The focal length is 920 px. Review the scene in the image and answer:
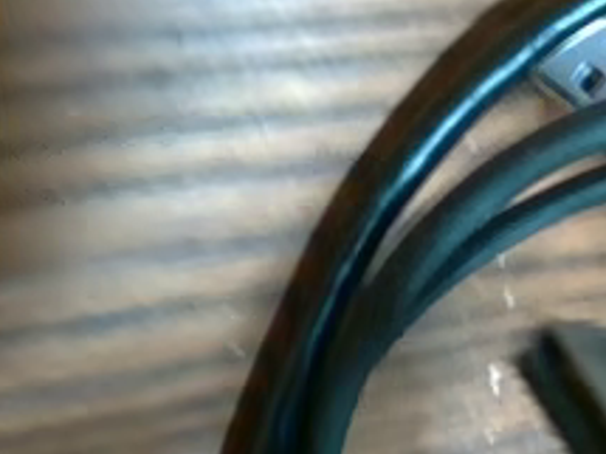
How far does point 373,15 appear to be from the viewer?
85 millimetres

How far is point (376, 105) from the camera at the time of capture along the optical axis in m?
0.088

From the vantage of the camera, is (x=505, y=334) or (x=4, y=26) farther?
(x=505, y=334)

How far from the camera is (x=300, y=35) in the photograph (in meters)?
0.083

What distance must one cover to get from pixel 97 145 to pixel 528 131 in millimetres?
44

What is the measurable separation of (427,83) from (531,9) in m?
0.013

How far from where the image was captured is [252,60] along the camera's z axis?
8.2cm

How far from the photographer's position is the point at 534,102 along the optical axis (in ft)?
0.309

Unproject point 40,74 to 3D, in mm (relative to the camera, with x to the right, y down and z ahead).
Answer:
(-21, -12, 76)

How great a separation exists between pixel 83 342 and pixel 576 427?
0.058m

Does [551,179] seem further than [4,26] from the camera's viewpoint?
Yes

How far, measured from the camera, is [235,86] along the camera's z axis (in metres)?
0.082

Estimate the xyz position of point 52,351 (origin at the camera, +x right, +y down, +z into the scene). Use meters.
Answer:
(-0.022, 0.011, 0.083)

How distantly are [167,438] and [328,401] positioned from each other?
1.6cm

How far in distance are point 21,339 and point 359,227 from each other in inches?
1.29

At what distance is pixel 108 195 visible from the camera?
0.265 feet

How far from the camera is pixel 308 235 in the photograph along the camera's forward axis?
8.9cm

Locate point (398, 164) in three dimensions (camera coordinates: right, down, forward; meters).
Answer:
(0.009, -0.006, 0.089)

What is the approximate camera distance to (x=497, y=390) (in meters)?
0.104

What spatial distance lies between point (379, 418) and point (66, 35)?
0.167ft
